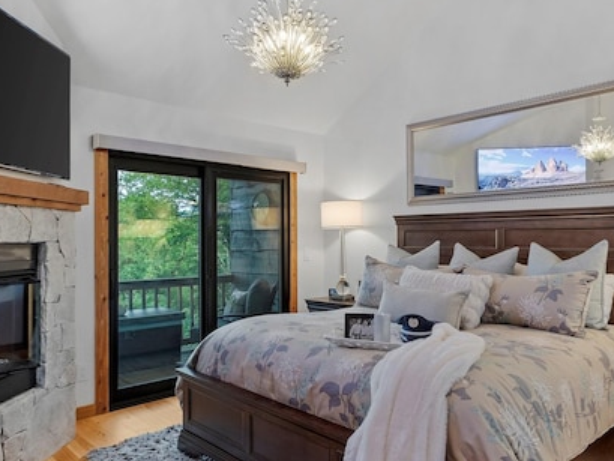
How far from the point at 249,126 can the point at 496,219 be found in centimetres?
243

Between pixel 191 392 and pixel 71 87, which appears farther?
pixel 71 87

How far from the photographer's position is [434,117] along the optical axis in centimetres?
438

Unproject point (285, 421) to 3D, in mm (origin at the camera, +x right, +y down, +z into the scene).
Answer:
(-91, 880, 2373)

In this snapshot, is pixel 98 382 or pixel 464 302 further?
pixel 98 382

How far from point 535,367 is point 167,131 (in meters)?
3.38

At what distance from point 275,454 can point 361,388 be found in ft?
2.24

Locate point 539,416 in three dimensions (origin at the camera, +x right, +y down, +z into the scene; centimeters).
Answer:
(89, 71, 189)

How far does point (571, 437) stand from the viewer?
2.03 meters

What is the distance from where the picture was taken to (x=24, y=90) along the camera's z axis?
9.89 ft

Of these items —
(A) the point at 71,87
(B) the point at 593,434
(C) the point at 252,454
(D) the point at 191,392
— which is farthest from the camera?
(A) the point at 71,87

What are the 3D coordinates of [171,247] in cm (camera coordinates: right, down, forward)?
(-115, 14, 443)

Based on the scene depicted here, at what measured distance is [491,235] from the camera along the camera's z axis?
12.8 ft

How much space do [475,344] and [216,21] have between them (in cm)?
301

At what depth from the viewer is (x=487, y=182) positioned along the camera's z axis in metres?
3.99

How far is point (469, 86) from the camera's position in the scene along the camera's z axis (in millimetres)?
4146

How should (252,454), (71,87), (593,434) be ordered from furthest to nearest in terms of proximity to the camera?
(71,87) → (252,454) → (593,434)

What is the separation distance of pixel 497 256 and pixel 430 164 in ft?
3.99

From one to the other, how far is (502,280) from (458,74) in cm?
202

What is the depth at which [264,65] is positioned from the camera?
2.84 m

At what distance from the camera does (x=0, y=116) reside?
284 cm

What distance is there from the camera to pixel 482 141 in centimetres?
403
